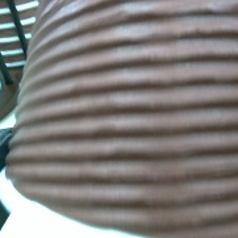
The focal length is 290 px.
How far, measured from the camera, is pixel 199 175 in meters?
0.049

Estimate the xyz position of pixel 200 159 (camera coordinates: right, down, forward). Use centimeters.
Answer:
(1.4, 0.7, 4.9)

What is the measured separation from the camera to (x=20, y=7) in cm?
28.0

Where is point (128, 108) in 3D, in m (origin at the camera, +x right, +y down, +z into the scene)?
(0.002, -0.002, 0.049)

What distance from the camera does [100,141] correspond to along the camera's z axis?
0.051 meters

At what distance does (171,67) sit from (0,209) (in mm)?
59

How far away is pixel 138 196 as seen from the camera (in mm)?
49

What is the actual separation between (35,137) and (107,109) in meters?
0.020

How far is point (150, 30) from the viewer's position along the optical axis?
0.050m

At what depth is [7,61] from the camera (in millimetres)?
307

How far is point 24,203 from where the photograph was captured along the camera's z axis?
0.062 metres

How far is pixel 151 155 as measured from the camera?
49 mm

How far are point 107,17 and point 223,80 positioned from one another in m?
0.024
